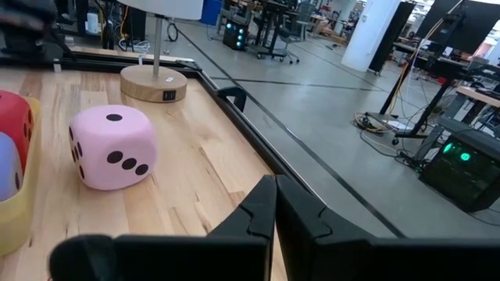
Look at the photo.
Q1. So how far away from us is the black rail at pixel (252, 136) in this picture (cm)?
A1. 48.2 centimeters

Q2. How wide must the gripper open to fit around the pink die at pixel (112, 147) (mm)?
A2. 93 millimeters

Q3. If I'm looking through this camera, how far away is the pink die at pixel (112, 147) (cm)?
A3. 27.0 centimeters

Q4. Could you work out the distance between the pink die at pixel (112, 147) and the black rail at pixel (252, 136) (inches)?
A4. 10.3 inches

